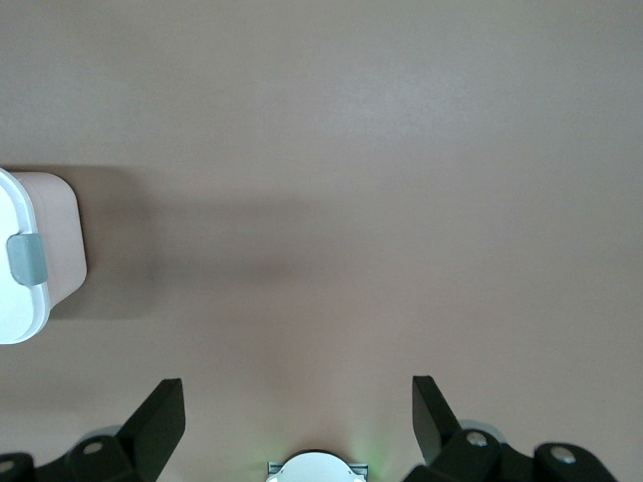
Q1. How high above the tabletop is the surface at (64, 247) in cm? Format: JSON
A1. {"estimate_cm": 7.5}

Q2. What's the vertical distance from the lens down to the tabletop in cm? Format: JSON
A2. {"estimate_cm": 60.1}

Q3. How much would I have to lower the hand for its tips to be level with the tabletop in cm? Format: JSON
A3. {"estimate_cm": 45.8}

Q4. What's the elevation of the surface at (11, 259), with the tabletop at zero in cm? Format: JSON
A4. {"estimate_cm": 15.8}

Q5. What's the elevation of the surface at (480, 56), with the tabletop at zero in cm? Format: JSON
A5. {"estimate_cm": 0.0}

